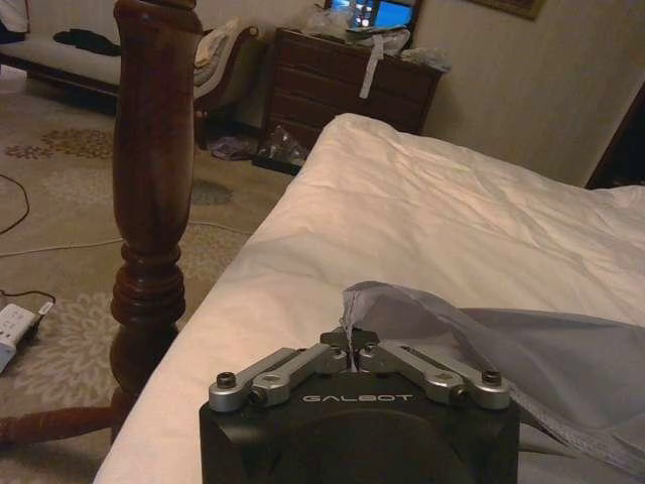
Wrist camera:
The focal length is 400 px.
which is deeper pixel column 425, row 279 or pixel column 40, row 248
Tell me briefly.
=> Farther: pixel column 40, row 248
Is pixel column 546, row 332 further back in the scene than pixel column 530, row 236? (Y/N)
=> N
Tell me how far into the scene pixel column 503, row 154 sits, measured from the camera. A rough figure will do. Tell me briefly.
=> Its depth is about 3405 millimetres.
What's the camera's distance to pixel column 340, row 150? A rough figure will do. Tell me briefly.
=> It's roughly 979 millimetres from the lens.
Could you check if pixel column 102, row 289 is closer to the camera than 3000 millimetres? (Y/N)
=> Y
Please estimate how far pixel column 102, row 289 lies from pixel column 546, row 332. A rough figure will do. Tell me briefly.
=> Roughly 1317 millimetres in a straight line.
